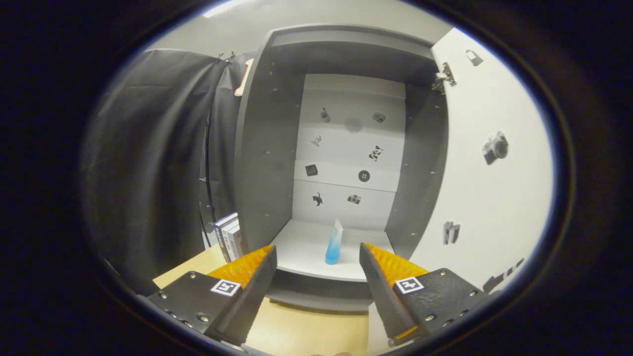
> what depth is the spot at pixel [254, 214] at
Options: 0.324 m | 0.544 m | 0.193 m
0.324 m
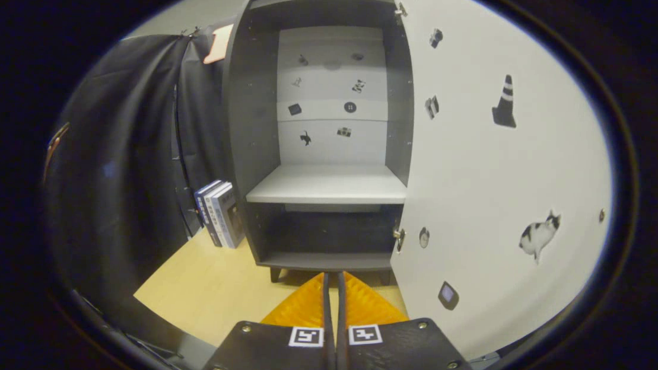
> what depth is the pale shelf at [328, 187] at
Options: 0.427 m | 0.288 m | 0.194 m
0.427 m
